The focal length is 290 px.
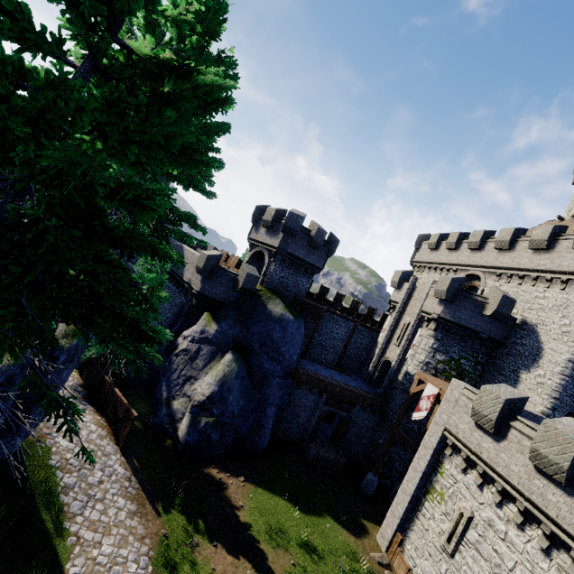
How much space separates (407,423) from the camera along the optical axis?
23.1m

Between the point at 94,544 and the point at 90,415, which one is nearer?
the point at 94,544

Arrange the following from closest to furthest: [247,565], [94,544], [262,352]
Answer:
[94,544], [247,565], [262,352]

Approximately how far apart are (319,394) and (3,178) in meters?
22.8

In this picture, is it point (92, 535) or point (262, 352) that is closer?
point (92, 535)

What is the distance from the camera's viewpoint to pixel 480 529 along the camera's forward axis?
1311cm

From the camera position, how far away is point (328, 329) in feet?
99.5

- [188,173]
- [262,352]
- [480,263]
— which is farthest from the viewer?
[480,263]

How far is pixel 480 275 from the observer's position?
85.7ft

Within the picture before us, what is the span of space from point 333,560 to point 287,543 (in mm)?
2591

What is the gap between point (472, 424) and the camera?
584 inches

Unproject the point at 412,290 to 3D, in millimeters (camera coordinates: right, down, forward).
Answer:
(12136, 306, 27863)

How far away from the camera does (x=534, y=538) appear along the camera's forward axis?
11307 mm

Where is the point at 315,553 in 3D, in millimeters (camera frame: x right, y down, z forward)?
(1448, 13629, 14758)

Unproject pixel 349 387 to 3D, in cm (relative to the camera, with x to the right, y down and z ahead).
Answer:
(522, 840, 2410)

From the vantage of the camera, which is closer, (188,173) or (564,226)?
(188,173)

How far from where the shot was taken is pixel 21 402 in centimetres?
801

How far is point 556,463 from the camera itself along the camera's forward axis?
1082 cm

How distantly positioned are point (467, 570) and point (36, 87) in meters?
20.6

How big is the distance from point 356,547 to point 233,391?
11133mm

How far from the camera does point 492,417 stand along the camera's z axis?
44.5 ft

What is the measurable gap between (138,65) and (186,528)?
17276mm

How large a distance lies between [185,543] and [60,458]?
260 inches
